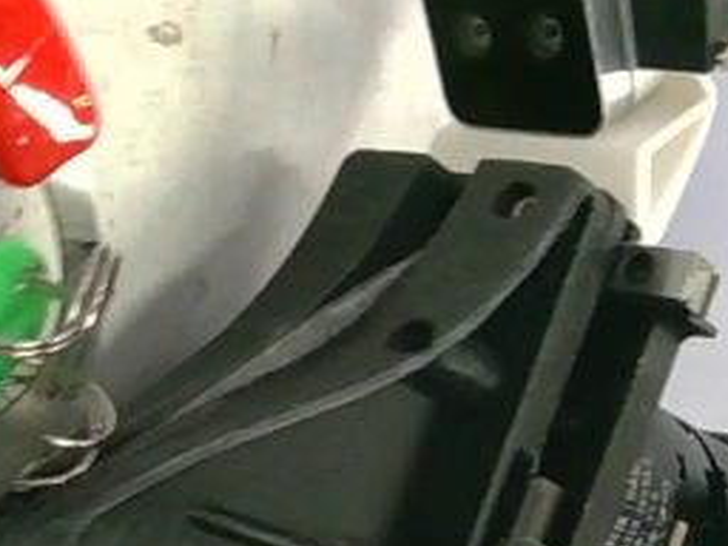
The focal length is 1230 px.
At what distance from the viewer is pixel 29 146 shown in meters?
0.169

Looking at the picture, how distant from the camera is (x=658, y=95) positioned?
0.258 meters

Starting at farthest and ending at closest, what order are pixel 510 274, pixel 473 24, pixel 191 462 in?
pixel 473 24 > pixel 510 274 > pixel 191 462

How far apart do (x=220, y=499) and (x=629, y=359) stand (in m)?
0.079

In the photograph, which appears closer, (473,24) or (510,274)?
(510,274)

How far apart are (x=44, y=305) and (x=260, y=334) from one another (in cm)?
4.5

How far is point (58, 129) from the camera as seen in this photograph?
0.564 ft

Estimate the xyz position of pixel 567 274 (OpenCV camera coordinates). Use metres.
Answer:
(0.034, 0.001, 0.211)

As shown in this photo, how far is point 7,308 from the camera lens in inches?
6.80

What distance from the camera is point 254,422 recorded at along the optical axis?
186 mm

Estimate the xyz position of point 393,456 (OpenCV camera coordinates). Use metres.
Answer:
(0.005, 0.031, 0.204)

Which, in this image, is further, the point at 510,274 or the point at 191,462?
the point at 510,274

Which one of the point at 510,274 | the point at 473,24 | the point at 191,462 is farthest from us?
the point at 473,24

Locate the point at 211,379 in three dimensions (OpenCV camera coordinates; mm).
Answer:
(-25, 18, 201)

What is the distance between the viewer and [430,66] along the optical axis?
0.343 m

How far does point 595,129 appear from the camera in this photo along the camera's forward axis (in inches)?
9.93

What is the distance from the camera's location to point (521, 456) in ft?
0.682

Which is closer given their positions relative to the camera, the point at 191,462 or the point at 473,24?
the point at 191,462

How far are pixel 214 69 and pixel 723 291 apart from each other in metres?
0.560

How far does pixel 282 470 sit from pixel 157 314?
0.054m

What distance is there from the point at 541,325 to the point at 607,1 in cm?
7.2

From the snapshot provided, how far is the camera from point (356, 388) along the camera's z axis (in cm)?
19.4

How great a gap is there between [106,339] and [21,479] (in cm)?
3.9
